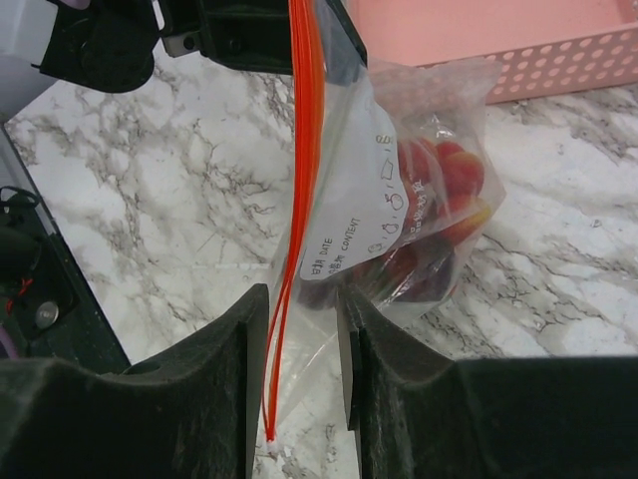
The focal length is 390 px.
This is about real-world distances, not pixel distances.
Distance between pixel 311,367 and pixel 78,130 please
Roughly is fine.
456 mm
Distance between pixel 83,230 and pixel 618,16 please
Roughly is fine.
633 mm
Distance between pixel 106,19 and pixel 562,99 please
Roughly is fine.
398 mm
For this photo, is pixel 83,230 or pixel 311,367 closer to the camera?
pixel 311,367
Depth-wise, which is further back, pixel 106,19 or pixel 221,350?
pixel 106,19
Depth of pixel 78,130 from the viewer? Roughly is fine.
533 mm
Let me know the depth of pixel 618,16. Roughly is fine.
396 mm
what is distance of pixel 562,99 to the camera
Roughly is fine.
383 mm
